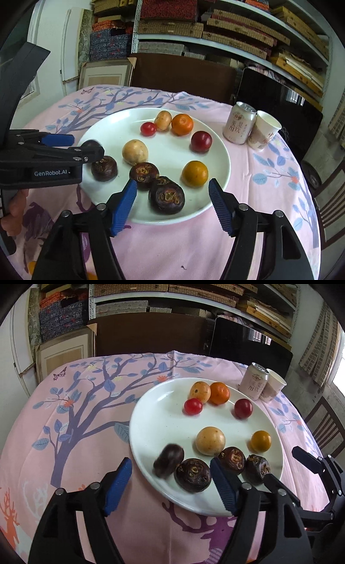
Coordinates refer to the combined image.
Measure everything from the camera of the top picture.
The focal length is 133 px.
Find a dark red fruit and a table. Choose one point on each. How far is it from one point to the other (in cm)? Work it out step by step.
Dark red fruit: at (201, 141), depth ≈ 23.0 cm
Table: at (269, 172), depth ≈ 22.7 cm
Difference across the image ≈ 17.0 cm
Depth difference = 23.0 − 22.7 = 0.3 cm
Total distance = √(difference across the image² + depth difference²) = √(17.0² + 0.3²) = 17.0 cm
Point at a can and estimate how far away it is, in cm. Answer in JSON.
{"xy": [239, 126], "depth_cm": 27.0}
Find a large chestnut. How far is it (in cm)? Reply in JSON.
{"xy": [166, 198], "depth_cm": 14.3}
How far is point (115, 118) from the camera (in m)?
0.262
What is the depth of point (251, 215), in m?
0.063
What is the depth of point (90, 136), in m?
0.208
